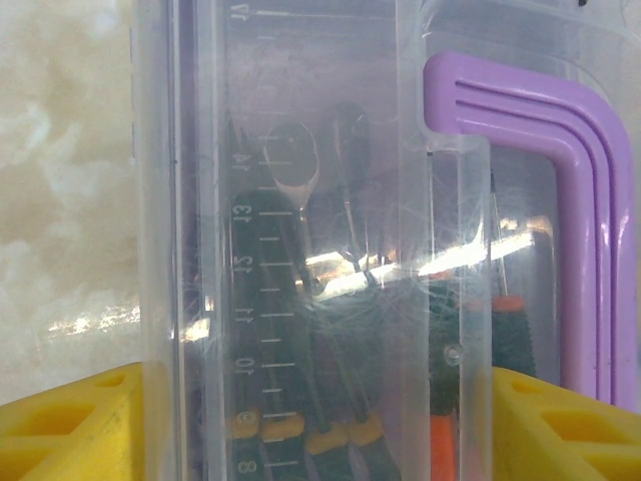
From where the picture was taken, point [624, 422] is about 69 millimetres away.
From point [41, 194] to point [137, 433] it is 145 millimetres.
From where the picture was taken, point [107, 252] is about 188 millimetres away.
Along the camera's viewing axis, point [41, 194] is 181 millimetres out.
The additional distance from the camera to point [128, 77], beyond point [134, 453], is 104 millimetres.
